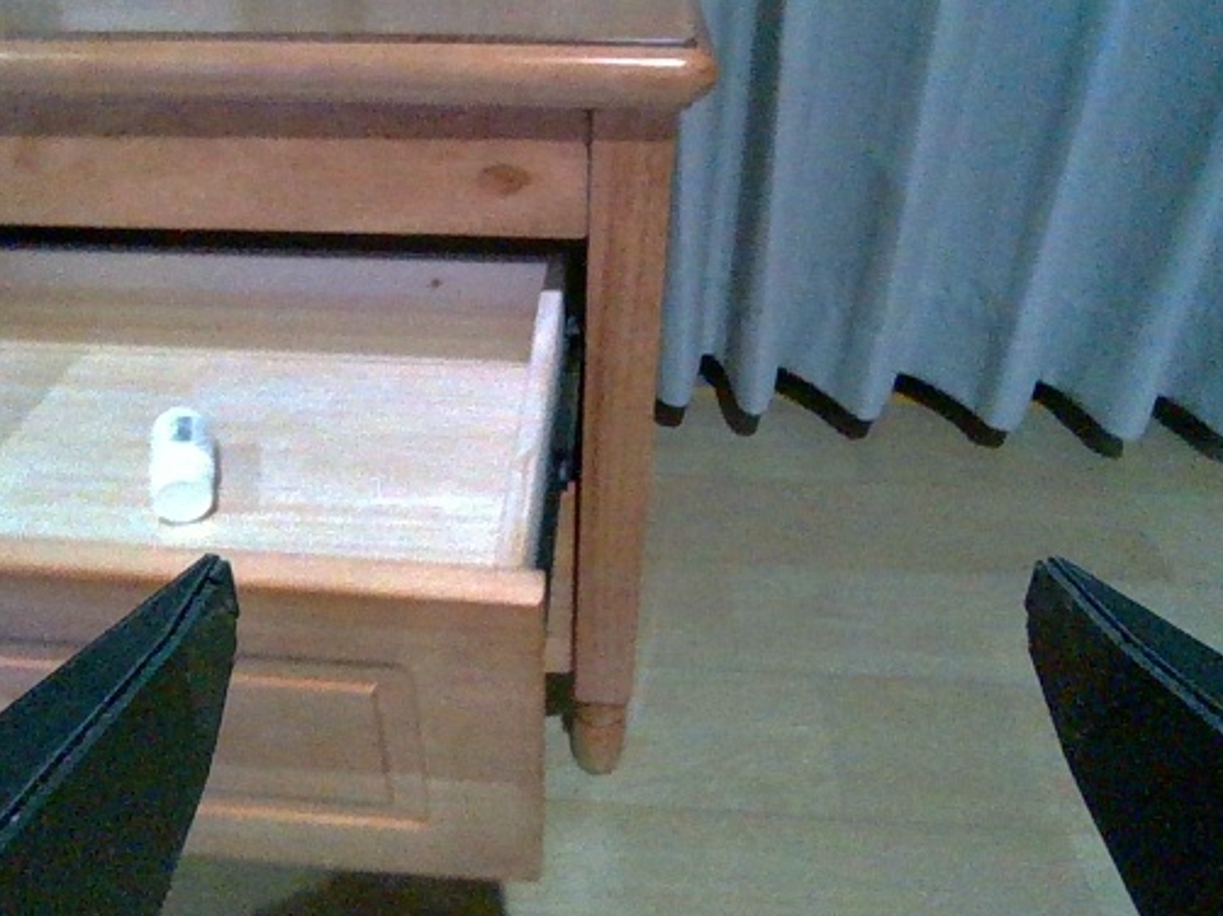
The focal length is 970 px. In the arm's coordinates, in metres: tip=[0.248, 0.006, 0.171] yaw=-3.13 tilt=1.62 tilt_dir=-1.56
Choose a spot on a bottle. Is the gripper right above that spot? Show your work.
Bottle: pixel (186, 464)
Going straight down, the gripper lands: below the picture
Error right in the picture ~ -0.161 m
Error up in the picture ~ 0.260 m
Picture right, in the arm's axes = (cos(yaw), sin(yaw)) = (cos(-3.13), sin(-3.13)) = (-1.000, -0.012)
Picture up, in the arm's axes = (-sin(yaw), cos(yaw)) = (0.012, -1.000)
Move = error right * picture right + error up * picture up = -0.161 * (-1.000, -0.012) + 0.260 * (0.012, -1.000) = (0.164, -0.258) m
New position = tip + move = (0.248, 0.006) + (0.164, -0.258) = (0.412, -0.252) m
Distance to move = sqrt(0.164**2 + (-0.258)**2) = 0.306 m
Lined up (within 0.02 m)? 0.306 >= 0.02, so no
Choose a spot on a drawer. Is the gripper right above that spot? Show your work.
Drawer: pixel (376, 683)
Going straight down, the gripper lands: below the picture
Error right in the picture ~ -0.066 m
Error up in the picture ~ 0.148 m
Picture right, in the arm's axes = (cos(yaw), sin(yaw)) = (cos(-3.13), sin(-3.13)) = (-1.000, -0.012)
Picture up, in the arm's axes = (-sin(yaw), cos(yaw)) = (0.012, -1.000)
Move = error right * picture right + error up * picture up = -0.066 * (-1.000, -0.012) + 0.148 * (0.012, -1.000) = (0.068, -0.147) m
New position = tip + move = (0.248, 0.006) + (0.068, -0.147) = (0.316, -0.141) m
Distance to move = sqrt(0.068**2 + (-0.147)**2) = 0.162 m
Lined up (within 0.02 m)? 0.162 >= 0.02, so no
